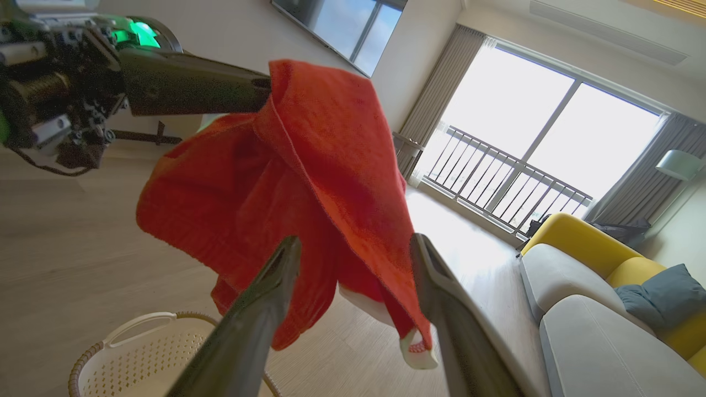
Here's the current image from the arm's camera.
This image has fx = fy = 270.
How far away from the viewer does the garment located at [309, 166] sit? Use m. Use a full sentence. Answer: The garment located at [309, 166] sits 0.14 metres from the camera.
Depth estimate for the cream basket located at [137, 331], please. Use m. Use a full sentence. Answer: The photo places the cream basket located at [137, 331] at a depth of 0.46 metres.
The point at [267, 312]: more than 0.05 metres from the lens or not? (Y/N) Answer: Y.
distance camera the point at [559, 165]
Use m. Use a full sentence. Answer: The camera sees the point at [559, 165] at a depth of 3.32 metres.
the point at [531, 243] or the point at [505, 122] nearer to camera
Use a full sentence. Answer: Measured from the camera, the closer of the point at [531, 243] and the point at [505, 122] is the point at [531, 243].
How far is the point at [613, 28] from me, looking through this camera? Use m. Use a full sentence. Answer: From the lens, the point at [613, 28] is about 2.70 metres away.
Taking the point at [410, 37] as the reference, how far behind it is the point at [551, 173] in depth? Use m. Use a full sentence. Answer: The point at [551, 173] is more remote from the camera than the point at [410, 37] by 0.52 metres.
